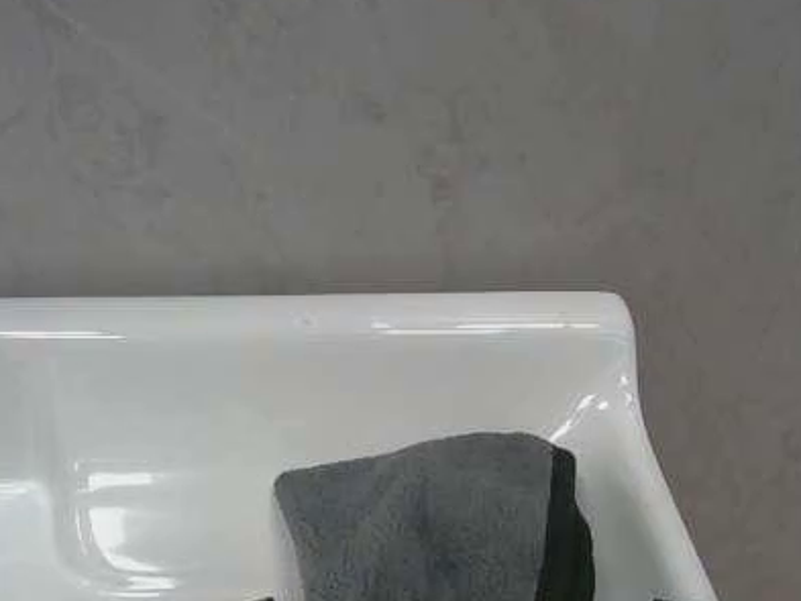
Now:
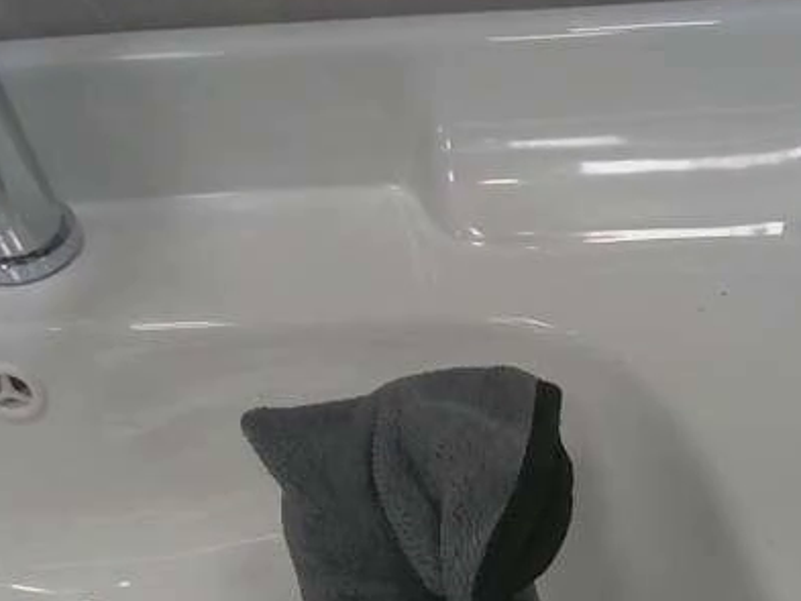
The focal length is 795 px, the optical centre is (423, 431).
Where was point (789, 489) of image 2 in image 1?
out of view
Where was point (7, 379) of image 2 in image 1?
out of view
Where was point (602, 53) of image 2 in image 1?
[271, 354]
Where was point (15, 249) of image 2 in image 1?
out of view
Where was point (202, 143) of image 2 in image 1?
out of view
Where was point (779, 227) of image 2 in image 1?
hidden
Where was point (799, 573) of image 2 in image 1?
out of view
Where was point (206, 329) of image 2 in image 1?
out of view
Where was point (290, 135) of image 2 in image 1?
out of view
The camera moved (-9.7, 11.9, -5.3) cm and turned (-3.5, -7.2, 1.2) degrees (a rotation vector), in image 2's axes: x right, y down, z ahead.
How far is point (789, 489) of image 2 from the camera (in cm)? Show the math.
Same point in image 1: out of view, so can't triangulate
Depth ≈ 25.2 cm
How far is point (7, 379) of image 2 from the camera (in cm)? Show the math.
Same point in image 1: out of view, so can't triangulate
Depth ≈ 32.4 cm
